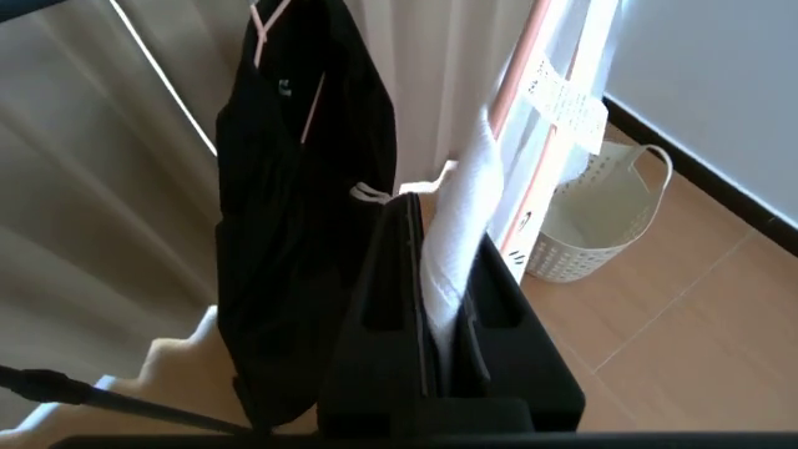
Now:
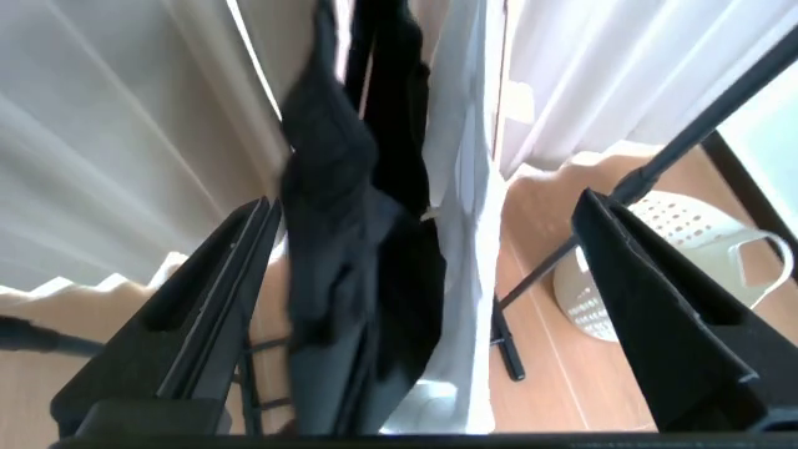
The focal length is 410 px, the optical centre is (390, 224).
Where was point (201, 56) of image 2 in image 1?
[147, 132]
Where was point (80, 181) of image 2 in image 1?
[57, 280]
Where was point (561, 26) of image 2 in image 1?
[430, 31]
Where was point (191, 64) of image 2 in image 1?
[139, 141]
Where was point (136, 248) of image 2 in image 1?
[121, 341]
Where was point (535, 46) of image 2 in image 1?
[416, 52]
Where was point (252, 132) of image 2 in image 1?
[205, 191]
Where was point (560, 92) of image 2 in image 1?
[451, 85]
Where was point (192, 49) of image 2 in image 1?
[138, 127]
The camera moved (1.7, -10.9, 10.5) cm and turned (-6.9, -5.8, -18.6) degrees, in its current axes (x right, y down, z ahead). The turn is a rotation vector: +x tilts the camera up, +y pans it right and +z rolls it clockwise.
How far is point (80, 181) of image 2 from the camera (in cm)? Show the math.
Match in image 1: (57, 280)
Lens distortion: small
Without the rotation = (57, 280) rotated by (6.9, 5.8, 18.6) degrees = (126, 134)
Shift in y = 134 - 181 = -47 px
Pixels from centre = 134 - 224 = -90 px
Depth = (focal length × move down - pixels from centre × move ahead) / shift = (410 × (-10.9) - (-90) × 10.5) / (-47) = (-4469 - (-945)) / (-47) = -3524 / (-47) = 75.0 cm
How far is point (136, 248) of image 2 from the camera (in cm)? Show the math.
Match in image 1: (121, 341)
Lens distortion: small
Without the rotation = (121, 341) rotated by (6.9, 5.8, 18.6) degrees = (166, 207)
Shift in y = 207 - 248 = -41 px
Pixels from centre = 207 - 224 = -17 px
Depth = (focal length × move down - pixels from centre × move ahead) / shift = (410 × (-10.9) - (-17) × 10.5) / (-41) = (-4469 - (-178.5)) / (-41) = -4290.5 / (-41) = 104.6 cm
